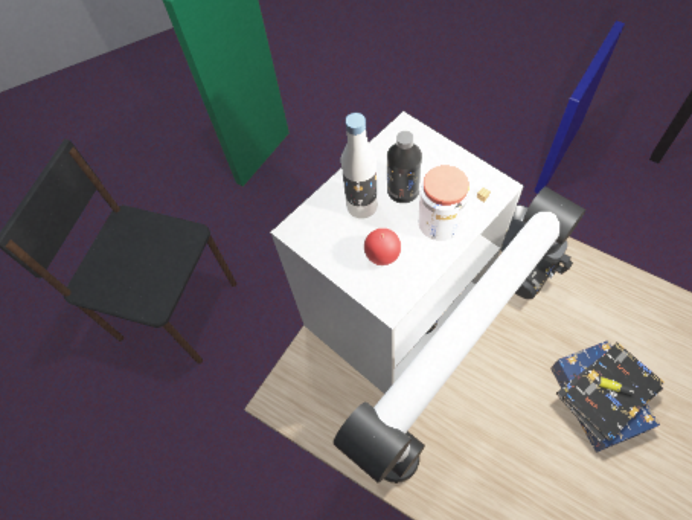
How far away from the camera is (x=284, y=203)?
2.78 m

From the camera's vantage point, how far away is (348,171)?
3.091 ft

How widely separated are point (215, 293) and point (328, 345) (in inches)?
50.00

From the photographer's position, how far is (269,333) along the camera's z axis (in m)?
2.45

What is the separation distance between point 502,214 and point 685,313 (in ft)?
2.09

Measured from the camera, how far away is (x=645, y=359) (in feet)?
4.44

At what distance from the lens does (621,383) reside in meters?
1.23

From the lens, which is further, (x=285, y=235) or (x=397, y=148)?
(x=285, y=235)

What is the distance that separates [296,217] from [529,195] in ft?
6.31

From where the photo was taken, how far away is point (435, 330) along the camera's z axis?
142.4 cm

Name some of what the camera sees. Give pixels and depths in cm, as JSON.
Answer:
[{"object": "book", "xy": [607, 401], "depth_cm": 121.5}, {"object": "jar", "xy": [442, 202], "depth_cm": 91.4}, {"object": "bottle", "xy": [404, 168], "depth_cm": 97.5}]

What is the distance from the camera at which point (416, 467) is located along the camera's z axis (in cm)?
124.2

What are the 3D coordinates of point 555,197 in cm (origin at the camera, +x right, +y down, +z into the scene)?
(41.5, -12.4, 109.4)

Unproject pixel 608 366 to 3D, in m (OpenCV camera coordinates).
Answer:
(0.603, 0.244, 1.252)

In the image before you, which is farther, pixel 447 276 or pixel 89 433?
pixel 89 433

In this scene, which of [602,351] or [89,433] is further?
[89,433]

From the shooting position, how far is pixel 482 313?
961 millimetres

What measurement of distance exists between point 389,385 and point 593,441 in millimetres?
488
